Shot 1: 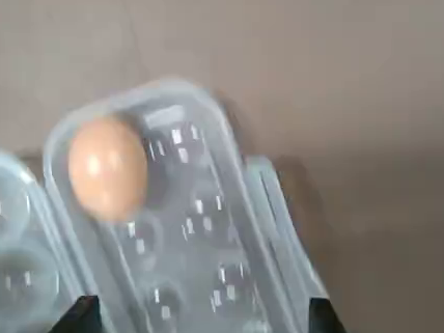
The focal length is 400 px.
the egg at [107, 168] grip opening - 4 cm
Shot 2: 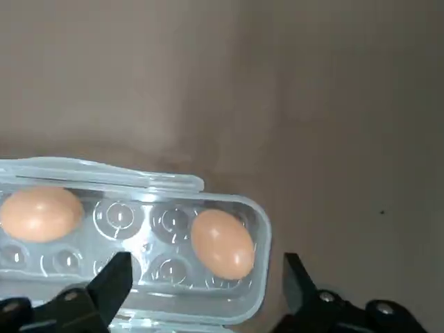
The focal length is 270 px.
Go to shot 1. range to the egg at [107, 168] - 21 cm
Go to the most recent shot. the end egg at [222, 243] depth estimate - 19 cm
